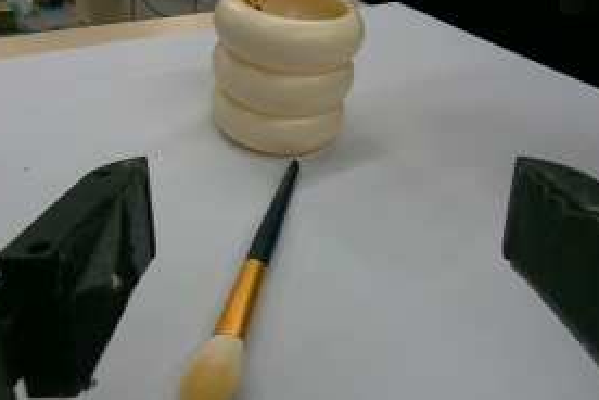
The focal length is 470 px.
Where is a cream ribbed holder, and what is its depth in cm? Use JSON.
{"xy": [287, 46], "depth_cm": 28.6}
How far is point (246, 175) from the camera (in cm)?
31.9
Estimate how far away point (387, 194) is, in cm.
32.3
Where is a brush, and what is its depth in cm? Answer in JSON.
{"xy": [211, 381], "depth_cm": 18.4}
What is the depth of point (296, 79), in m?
0.30
